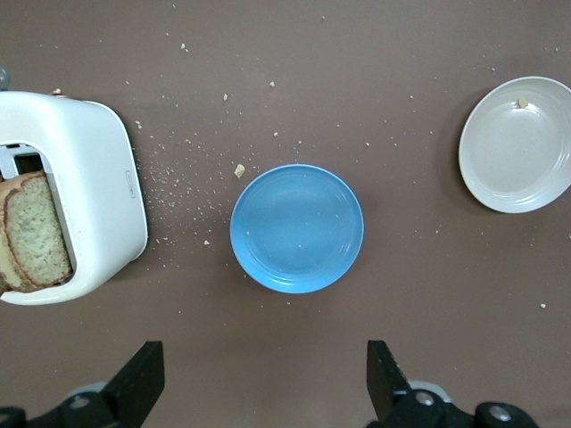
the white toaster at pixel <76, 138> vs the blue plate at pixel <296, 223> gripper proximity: white toaster
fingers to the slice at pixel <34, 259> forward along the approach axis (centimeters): 16
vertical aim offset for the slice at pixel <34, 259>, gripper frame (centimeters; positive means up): +1
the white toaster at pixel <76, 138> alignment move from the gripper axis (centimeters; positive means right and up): -21, +13
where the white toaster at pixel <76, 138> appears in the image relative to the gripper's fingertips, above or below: above
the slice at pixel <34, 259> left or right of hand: left
